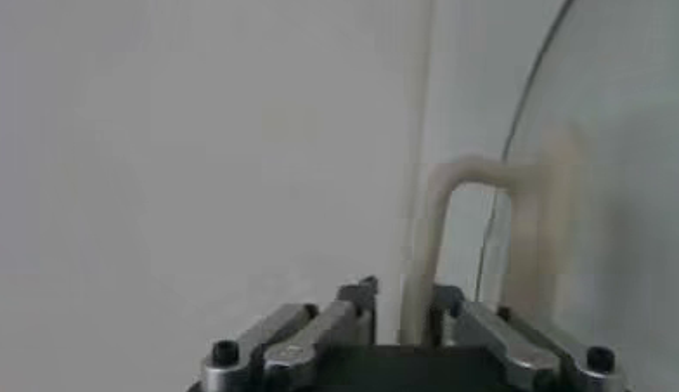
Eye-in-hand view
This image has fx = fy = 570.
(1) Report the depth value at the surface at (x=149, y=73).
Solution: Its depth is about 50.6cm.
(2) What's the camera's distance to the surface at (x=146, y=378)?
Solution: The camera is 52.3cm from the surface at (x=146, y=378).
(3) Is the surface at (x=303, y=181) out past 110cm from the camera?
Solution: nope
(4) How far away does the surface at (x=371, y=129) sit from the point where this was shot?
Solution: The camera is 52.8cm from the surface at (x=371, y=129).
